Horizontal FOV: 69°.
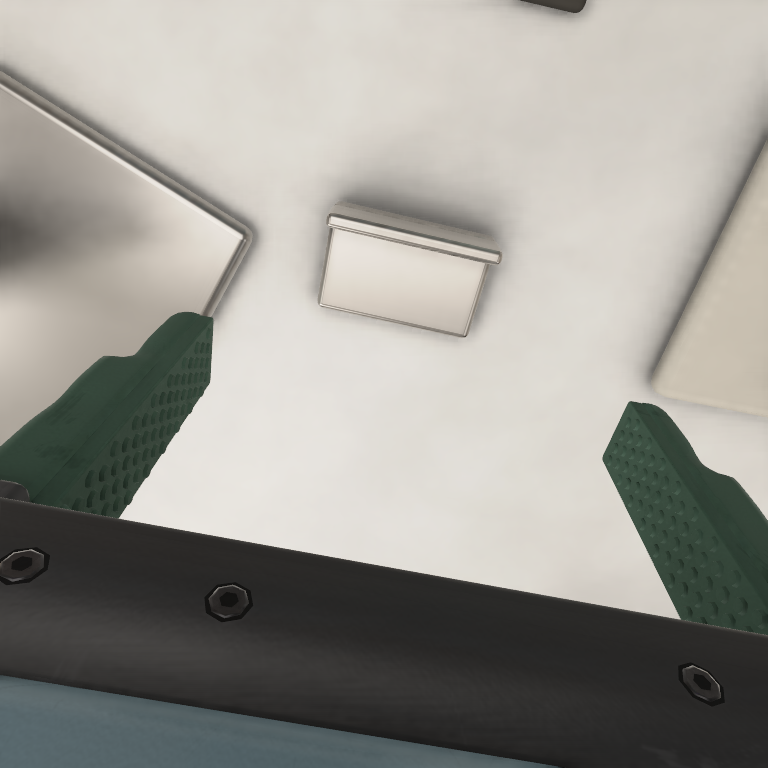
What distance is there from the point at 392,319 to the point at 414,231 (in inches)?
2.37

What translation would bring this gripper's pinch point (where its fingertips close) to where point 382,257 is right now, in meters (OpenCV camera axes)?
(-0.010, -0.071, 0.153)

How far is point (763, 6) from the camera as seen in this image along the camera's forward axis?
255 millimetres

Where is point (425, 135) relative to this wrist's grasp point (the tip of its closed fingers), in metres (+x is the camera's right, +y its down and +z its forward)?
(0.012, -0.129, 0.134)

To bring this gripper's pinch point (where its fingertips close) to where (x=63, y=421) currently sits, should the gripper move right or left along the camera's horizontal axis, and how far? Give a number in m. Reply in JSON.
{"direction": "left", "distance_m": 0.064}

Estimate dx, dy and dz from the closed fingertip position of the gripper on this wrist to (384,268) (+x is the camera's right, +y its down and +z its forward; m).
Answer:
(-0.009, -0.065, 0.156)

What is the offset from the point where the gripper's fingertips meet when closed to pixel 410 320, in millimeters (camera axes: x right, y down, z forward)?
(6, -38, 170)

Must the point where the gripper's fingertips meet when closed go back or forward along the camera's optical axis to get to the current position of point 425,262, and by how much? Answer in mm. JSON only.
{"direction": "forward", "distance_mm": 153}

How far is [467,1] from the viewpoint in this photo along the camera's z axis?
0.259m

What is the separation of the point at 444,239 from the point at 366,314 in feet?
0.221

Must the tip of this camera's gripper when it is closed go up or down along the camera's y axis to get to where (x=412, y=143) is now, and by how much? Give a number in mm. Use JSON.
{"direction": "up", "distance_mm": 125}

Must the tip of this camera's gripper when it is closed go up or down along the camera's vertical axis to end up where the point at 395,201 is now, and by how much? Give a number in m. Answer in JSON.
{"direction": "up", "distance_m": 0.100}

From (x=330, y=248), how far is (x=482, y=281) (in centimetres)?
8.5

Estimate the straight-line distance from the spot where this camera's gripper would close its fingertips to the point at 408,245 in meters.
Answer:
0.146

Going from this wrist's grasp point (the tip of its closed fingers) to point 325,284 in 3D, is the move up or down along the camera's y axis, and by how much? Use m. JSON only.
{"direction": "up", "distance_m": 0.058}

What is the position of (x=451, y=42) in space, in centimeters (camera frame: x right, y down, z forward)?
(3.2, -16.2, 26.7)

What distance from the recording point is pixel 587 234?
1.005ft

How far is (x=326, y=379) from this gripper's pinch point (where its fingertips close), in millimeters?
209

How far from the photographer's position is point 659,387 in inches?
13.08

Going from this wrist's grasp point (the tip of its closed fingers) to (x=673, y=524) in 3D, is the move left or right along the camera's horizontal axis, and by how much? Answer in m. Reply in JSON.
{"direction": "right", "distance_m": 0.053}
